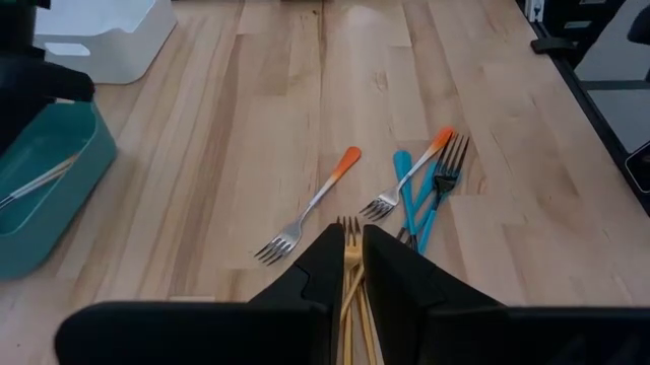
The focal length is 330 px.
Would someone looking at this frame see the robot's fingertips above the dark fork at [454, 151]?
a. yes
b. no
b
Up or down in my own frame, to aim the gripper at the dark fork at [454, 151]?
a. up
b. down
b
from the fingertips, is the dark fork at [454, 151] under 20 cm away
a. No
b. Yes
a
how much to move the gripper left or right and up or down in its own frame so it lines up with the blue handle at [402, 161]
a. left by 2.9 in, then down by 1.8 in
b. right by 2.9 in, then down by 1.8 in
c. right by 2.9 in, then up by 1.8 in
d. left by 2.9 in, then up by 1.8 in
b
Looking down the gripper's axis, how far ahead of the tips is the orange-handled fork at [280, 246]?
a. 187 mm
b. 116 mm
a
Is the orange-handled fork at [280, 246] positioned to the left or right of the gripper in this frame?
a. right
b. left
b
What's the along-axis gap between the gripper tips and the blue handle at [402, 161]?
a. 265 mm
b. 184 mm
a
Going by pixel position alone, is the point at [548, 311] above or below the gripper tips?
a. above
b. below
b
